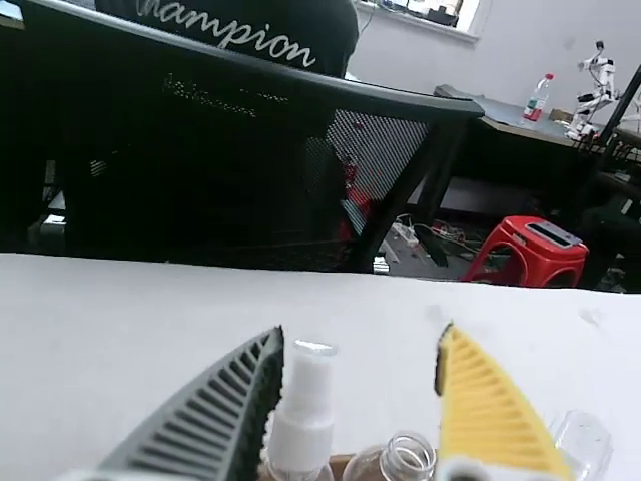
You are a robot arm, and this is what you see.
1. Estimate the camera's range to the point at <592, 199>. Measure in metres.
About 2.006 m
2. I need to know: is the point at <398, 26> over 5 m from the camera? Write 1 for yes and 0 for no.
0
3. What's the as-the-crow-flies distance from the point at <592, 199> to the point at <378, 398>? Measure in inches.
About 80.6 in
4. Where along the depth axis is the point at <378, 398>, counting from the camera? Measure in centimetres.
About 35.8 cm
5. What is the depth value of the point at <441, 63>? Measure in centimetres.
About 229.2 cm
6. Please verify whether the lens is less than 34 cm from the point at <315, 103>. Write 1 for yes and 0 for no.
0
